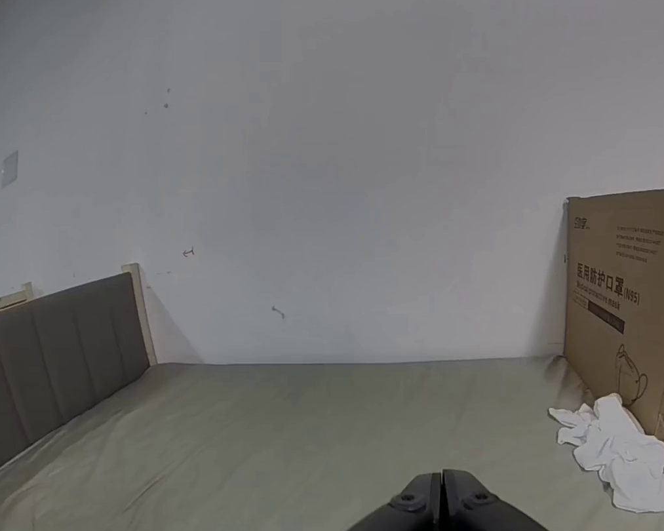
distance camera to point (462, 71) - 98.8 cm
distance from camera to point (495, 142) - 98.6 cm
depth of point (333, 336) - 119.5 cm
more distant of point (193, 309) / point (617, 326) - Point (193, 309)
point (533, 195) distance to camera - 97.2 cm
point (462, 71) → point (235, 41) length - 78.2 cm
camera-to-point (235, 41) distance - 118.0 cm
d(point (617, 326), point (333, 336)) - 83.5 cm
